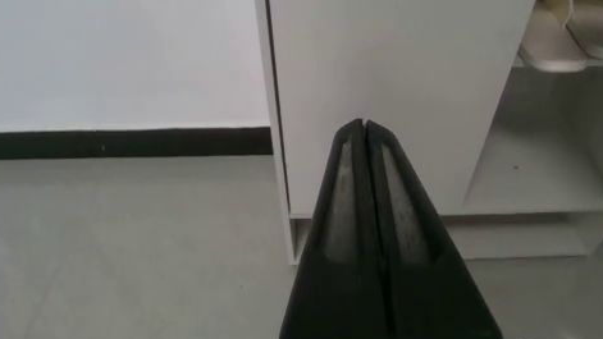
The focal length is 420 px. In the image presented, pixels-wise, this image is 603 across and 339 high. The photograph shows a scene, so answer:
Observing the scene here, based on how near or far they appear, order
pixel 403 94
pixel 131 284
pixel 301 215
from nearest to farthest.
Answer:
1. pixel 403 94
2. pixel 301 215
3. pixel 131 284

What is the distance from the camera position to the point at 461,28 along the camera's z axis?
1.199 feet

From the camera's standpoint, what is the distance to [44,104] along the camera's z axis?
0.77 m

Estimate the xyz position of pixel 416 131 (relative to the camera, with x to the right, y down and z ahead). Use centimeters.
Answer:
(12.6, -4.2, 45.4)

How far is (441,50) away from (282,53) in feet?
0.48

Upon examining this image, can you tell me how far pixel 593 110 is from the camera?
0.61 meters

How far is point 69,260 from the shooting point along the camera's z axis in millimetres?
709

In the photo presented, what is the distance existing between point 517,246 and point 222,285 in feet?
1.54

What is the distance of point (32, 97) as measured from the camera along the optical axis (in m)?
0.76

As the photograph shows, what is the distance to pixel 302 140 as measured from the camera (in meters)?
0.46

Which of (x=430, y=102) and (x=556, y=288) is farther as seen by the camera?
(x=556, y=288)

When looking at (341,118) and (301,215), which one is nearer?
(341,118)

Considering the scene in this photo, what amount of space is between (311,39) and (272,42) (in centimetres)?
3.5

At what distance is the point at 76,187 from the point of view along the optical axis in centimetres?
80.5

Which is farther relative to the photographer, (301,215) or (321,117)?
(301,215)

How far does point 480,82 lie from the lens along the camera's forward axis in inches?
16.11

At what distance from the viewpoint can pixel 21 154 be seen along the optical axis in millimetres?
842

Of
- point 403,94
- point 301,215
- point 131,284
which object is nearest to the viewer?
point 403,94

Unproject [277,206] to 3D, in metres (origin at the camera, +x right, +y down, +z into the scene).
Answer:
(-0.042, 0.064, 0.753)

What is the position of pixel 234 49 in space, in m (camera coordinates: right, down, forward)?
(-0.106, -0.193, 0.676)

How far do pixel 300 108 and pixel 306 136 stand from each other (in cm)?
3.8

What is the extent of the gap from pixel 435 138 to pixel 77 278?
1.906 ft

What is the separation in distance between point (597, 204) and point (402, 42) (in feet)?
1.33
